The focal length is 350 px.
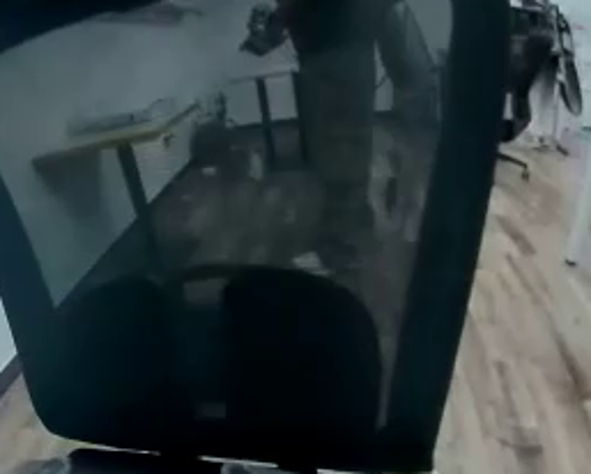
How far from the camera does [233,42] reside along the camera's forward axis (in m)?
0.273

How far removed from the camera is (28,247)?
28.3cm

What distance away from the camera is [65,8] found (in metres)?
0.244

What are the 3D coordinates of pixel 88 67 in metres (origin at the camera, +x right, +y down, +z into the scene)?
(-0.168, -0.161, 0.264)

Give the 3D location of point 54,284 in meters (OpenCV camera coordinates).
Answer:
(-0.244, 0.043, 0.295)

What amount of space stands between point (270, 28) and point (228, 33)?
33mm

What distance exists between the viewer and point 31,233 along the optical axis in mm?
282

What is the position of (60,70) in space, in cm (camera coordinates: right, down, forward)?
(-19.6, -16.6, 25.9)

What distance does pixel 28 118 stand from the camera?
0.859ft

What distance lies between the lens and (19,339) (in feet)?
0.970

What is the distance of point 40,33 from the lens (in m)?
0.246

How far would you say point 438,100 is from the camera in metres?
0.292

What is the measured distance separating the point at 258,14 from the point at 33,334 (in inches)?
15.37

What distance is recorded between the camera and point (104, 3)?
9.90 inches
